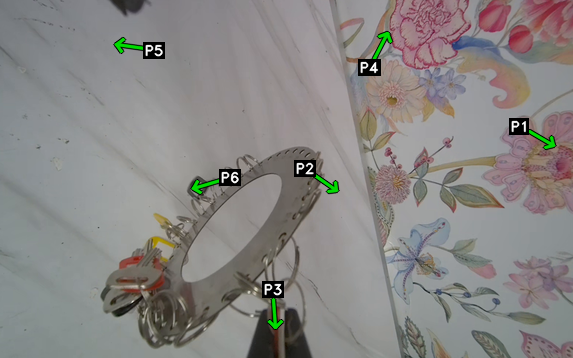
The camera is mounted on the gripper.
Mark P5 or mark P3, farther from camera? mark P5
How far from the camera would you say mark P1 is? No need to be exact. 0.40 metres
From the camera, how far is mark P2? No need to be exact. 0.53 metres
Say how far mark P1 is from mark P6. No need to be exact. 0.55 metres
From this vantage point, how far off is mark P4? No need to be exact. 0.53 metres
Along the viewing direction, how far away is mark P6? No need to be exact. 0.34 metres
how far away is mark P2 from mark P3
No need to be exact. 0.46 metres
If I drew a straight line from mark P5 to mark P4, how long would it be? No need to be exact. 0.50 metres
